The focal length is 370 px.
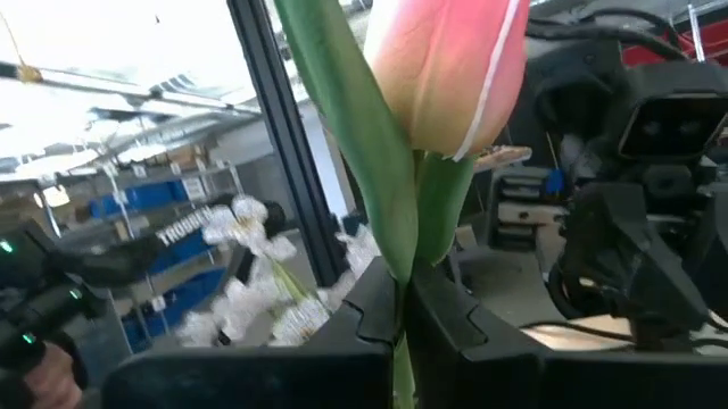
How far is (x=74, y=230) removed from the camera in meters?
2.902

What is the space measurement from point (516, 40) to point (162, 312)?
3744 mm

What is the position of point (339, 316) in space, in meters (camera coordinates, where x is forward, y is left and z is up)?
(0.068, 0.005, -0.020)

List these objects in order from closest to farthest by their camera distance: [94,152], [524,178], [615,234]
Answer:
[615,234], [524,178], [94,152]

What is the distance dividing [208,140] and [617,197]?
4.131 meters

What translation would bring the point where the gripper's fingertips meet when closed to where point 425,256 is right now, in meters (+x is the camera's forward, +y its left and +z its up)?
(-0.005, -0.006, 0.005)

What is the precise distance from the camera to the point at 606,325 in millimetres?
539

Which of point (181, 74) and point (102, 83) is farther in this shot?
point (181, 74)

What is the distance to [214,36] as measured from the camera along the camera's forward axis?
11.069 ft

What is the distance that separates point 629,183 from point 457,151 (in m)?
0.177

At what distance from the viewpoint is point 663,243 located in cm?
17.7

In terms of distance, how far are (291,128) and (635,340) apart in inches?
19.46

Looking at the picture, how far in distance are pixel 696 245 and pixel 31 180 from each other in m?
4.239

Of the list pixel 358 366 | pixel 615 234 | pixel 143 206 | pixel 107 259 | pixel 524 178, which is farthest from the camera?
pixel 143 206

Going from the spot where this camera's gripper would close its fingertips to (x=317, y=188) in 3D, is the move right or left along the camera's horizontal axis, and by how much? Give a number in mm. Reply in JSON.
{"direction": "left", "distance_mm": 70}

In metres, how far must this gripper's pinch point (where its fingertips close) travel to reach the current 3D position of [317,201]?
0.359

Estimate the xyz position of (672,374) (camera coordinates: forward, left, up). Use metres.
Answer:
(0.035, -0.030, -0.016)

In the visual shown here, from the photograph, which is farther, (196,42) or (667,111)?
(196,42)

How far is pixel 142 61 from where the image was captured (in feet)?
10.840

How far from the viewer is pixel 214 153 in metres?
3.871

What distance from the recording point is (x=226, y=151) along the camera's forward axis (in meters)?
3.975

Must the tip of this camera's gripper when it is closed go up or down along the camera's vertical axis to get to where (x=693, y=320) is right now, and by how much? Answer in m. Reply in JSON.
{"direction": "down", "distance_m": 0.029}

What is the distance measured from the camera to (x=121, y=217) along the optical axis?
2.947 meters

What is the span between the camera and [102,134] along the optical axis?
3.541 meters

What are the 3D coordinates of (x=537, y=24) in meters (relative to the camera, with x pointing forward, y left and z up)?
(0.269, -0.126, 0.134)

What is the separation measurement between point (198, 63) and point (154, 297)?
2.227 metres

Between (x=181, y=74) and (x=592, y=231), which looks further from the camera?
(x=181, y=74)
